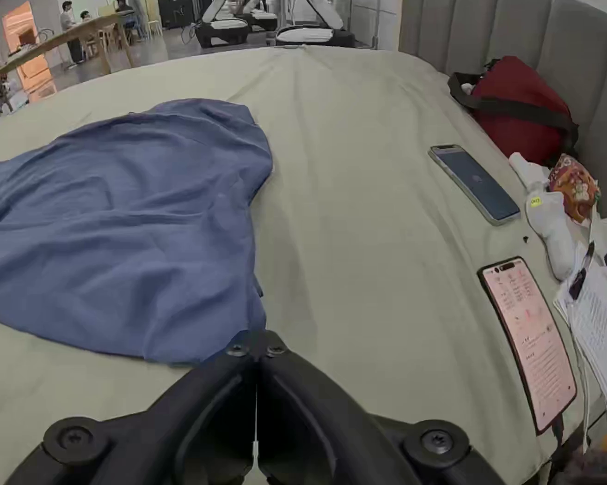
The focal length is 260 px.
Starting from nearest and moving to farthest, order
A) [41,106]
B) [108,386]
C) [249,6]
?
[108,386] → [41,106] → [249,6]

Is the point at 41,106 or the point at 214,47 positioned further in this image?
the point at 214,47

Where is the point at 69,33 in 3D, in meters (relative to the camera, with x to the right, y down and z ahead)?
(-1.428, -1.328, 0.808)

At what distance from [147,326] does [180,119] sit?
0.921ft

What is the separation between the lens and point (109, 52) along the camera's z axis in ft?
11.701

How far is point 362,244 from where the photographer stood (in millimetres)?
225

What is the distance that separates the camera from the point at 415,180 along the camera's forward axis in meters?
0.286

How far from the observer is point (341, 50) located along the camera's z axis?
74.8cm

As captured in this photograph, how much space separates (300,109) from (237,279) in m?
0.321

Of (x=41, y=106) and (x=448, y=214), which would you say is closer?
(x=448, y=214)

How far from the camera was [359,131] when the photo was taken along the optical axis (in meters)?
0.350

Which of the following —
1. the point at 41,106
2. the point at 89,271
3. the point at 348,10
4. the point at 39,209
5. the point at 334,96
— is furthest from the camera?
the point at 348,10

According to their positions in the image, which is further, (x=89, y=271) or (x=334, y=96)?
(x=334, y=96)

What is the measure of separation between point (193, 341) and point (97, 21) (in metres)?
1.977

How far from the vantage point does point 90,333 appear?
0.148 m

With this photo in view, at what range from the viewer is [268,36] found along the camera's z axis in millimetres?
3078

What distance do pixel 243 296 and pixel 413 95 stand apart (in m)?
0.528

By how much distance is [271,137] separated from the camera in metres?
0.326

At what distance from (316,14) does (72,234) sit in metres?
2.614

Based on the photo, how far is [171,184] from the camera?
24.4 centimetres

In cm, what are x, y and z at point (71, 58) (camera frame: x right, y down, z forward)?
(-509.4, -417.7, 326.3)

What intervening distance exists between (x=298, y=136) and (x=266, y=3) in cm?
487.3

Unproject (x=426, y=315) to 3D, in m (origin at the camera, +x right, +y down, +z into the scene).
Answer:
(0.095, 0.057, 0.187)
